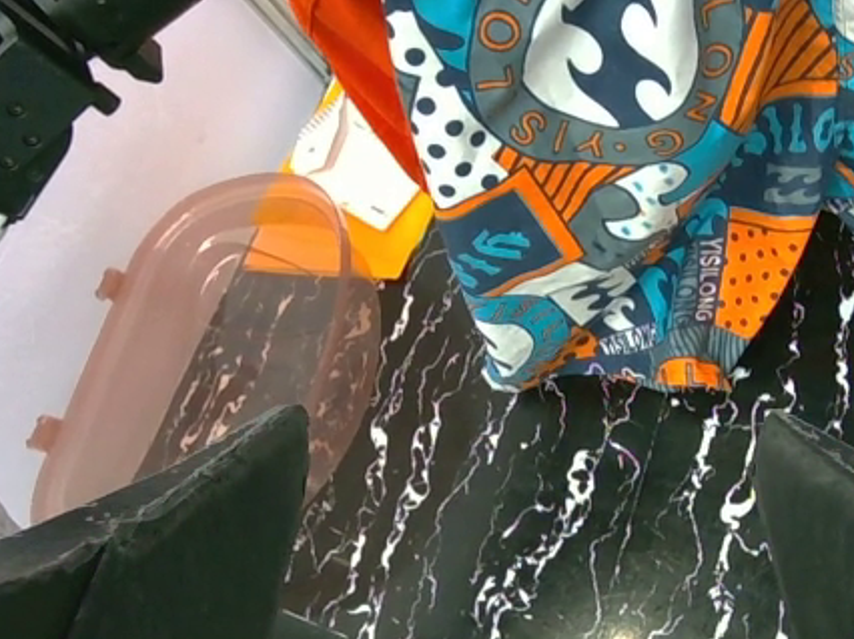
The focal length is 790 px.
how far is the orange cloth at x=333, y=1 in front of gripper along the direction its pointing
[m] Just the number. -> 0.31
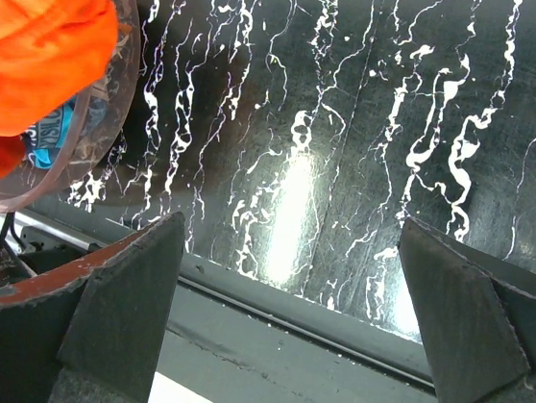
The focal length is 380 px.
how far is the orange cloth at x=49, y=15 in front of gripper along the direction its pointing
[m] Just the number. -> 0.21
